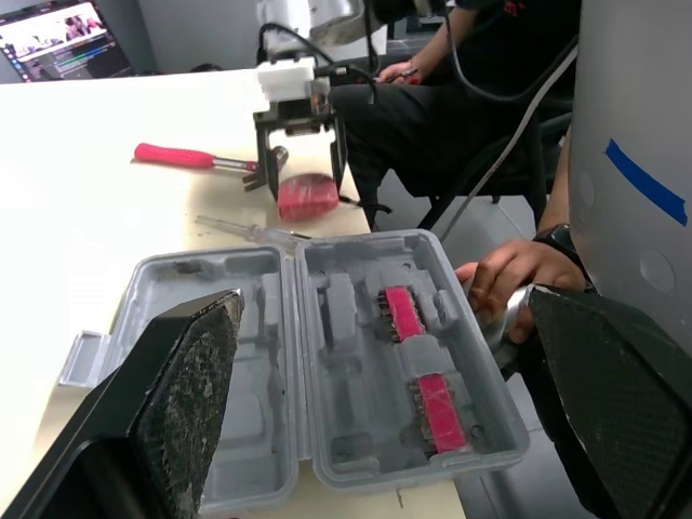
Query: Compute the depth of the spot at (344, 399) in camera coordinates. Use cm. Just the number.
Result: 25.5
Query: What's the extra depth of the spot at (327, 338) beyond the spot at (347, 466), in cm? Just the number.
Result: 7.4
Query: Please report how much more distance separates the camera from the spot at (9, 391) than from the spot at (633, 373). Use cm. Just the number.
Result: 19.1
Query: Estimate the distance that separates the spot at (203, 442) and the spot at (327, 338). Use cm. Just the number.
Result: 21.4
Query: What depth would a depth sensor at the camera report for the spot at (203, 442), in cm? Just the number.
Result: 7.5
